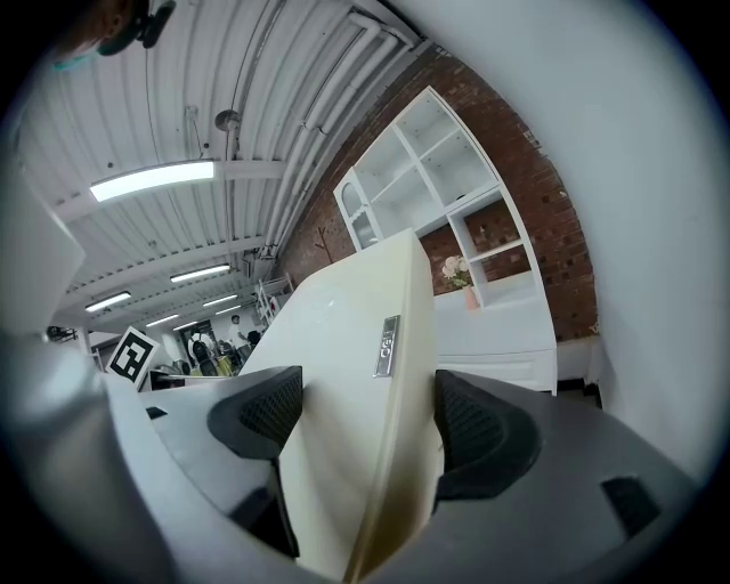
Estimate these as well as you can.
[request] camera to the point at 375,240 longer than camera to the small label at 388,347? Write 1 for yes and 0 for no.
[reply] 1
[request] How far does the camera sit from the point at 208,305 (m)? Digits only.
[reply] 3.484
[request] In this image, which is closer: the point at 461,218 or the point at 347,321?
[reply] point at 347,321
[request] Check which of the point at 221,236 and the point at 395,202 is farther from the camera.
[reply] point at 221,236
